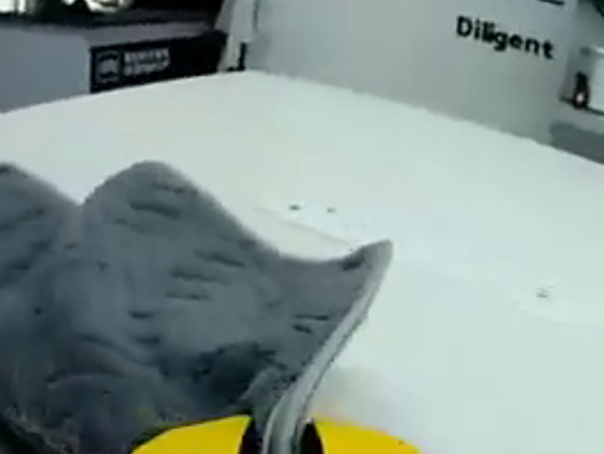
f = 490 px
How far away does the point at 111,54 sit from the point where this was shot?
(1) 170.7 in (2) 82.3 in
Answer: (2)
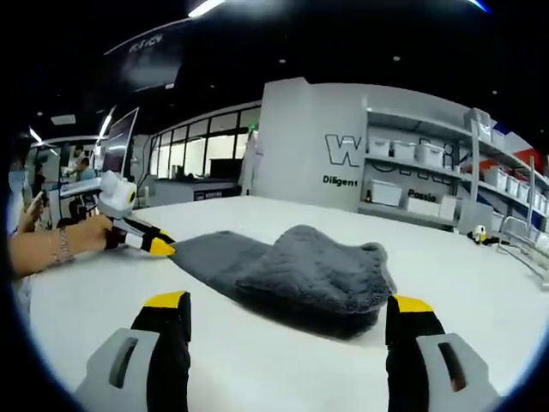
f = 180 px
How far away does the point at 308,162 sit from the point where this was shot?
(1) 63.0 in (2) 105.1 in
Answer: (2)
